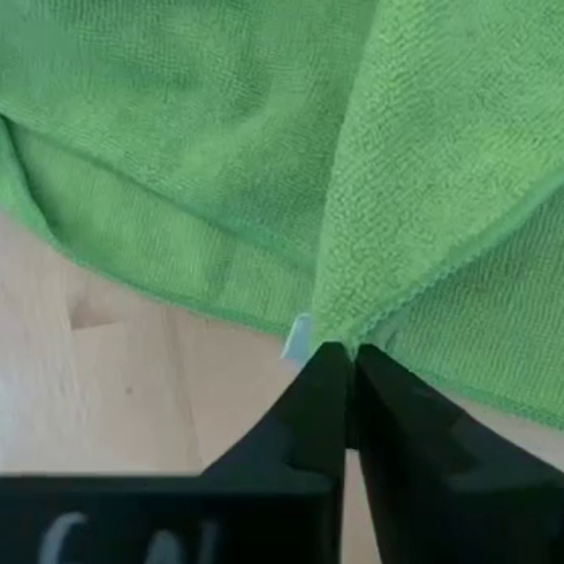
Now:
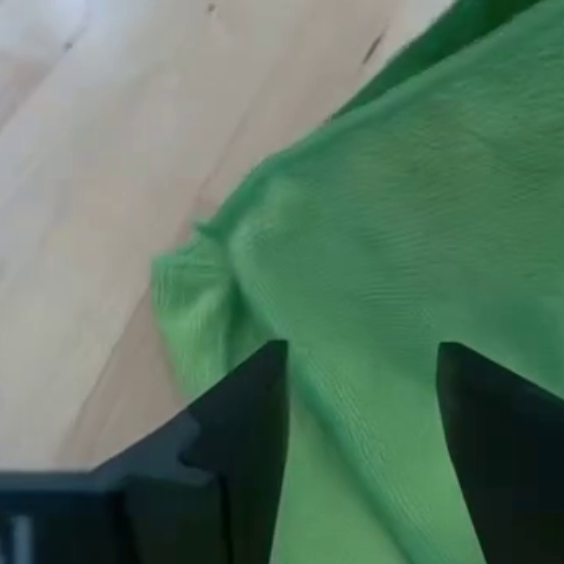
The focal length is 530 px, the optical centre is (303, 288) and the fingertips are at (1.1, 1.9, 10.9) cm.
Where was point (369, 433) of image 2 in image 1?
[141, 157]
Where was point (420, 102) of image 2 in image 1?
out of view
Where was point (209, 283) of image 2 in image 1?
out of view
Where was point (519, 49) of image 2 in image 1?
out of view
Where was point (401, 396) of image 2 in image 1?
[149, 111]
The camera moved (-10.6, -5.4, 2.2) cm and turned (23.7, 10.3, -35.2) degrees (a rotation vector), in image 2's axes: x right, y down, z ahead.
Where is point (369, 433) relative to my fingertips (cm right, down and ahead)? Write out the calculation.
In image 1: (141, 157)
Lens distortion: small
Without the rotation = (141, 157) rotated by (-23.7, -10.3, 35.2) degrees = (90, 266)
Disparity in x = 90 - 369 = -279 px
Pixels from centre = 90 - 303 = -213 px
Depth = (focal length · move right - pixels from centre · move ahead) / disparity = (530 · (-10.6) - (-213) · 2.2) / (-279) = (-5618 - (-468.6)) / (-279) = -5149.4 / (-279) = 18.5 cm
Right of the camera = (x - centre x) · depth / focal length = (369 - 303) · 18.5 / 530 = 2.3 cm
Down from the camera = (y - centre y) · depth / focal length = (433 - 288) · 18.5 / 530 = 5.1 cm
Offset = (right, down, depth) - fingertips = (2.3, 5.1, 18.5) - (1.1, 1.9, 10.9) = (1.2, 3.2, 7.6) cm
Would closing now pinch that exact spot? no
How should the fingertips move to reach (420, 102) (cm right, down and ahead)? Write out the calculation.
In image 1: out of view, so can't triangulate
Depth by eye ≈ 15.6 cm
Right of the camera = (x - centre x) · depth / focal length = (420 - 303) · 15.6 / 530 = 3.4 cm
Down from the camera = (y - centre y) · depth / focal length = (102 - 288) · 15.6 / 530 = -5.5 cm
Offset = (right, down, depth) - fingertips = (3.4, -5.5, 15.6) - (1.1, 1.9, 10.9) = (2.3, -7.4, 4.7) cm
Would closing now pinch that exact spot? no
